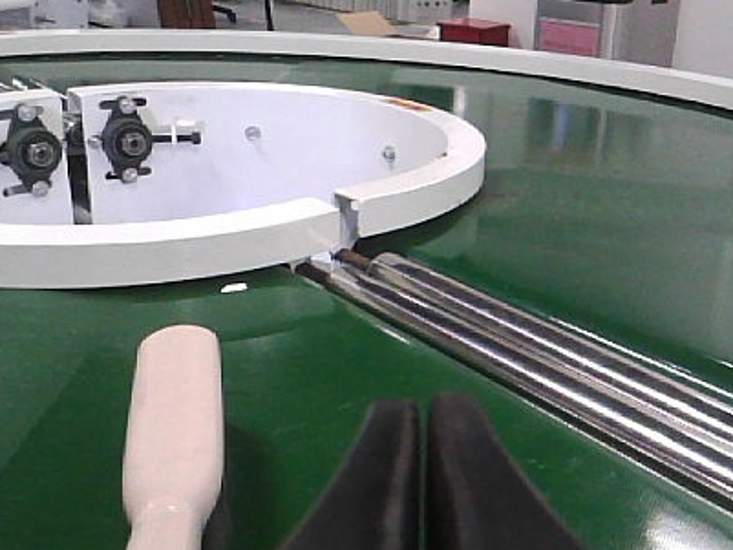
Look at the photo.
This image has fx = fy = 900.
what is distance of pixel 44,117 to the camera I'd say 41.6 in.
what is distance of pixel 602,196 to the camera I'd say 34.8 in.
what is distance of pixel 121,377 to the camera I'd say 20.8 in.
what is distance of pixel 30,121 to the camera I'd say 41.1 in.
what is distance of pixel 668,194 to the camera I'd say 35.2 in.
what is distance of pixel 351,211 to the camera I'd say 27.9 in.
